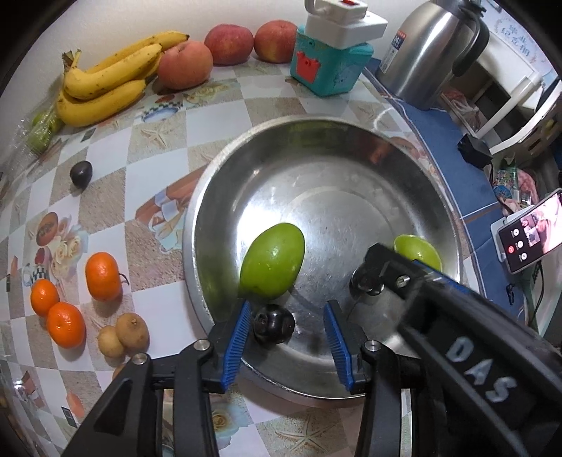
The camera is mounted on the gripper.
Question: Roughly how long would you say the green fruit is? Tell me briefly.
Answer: Looks like 5.1 centimeters.

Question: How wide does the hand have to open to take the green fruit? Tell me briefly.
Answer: 3.5 centimeters wide.

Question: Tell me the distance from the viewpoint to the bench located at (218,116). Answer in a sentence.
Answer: That's 19.2 centimeters.

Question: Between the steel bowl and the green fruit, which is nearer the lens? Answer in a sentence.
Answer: The green fruit is closer.

